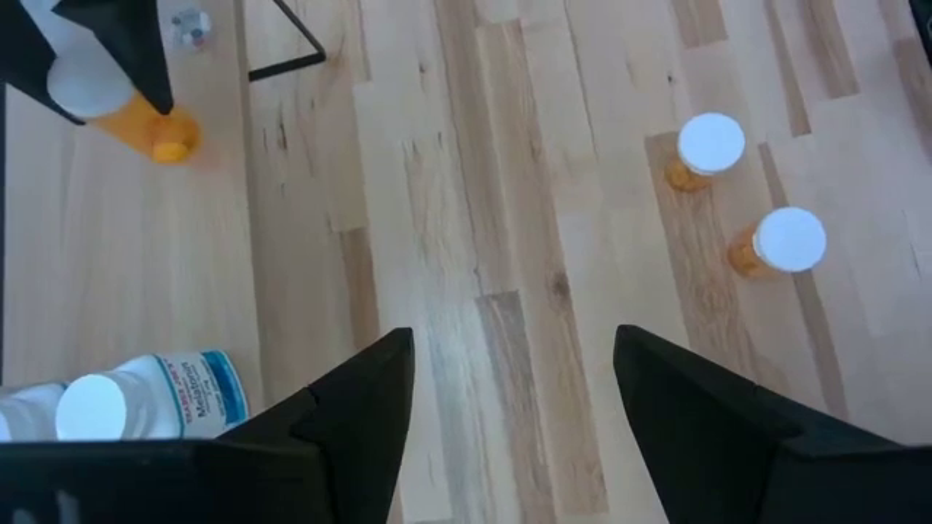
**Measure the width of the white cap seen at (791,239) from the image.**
~4.7 centimeters.

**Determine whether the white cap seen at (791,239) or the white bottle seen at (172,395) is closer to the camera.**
The white bottle.

